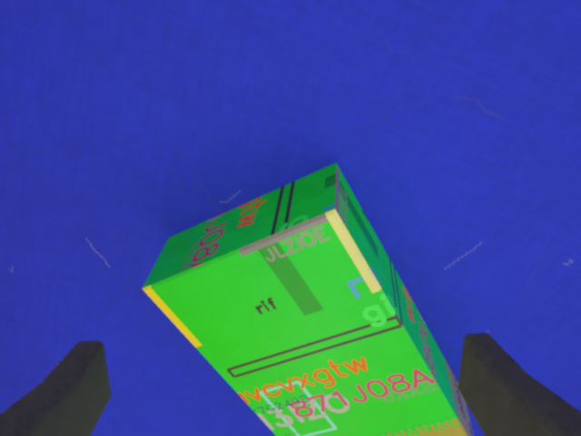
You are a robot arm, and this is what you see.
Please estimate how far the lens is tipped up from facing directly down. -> 34 deg
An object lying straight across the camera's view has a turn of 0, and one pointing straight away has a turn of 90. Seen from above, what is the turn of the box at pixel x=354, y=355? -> 61 deg
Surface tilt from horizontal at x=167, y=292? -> 0 deg
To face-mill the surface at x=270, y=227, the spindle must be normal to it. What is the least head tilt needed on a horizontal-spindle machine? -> 0 deg
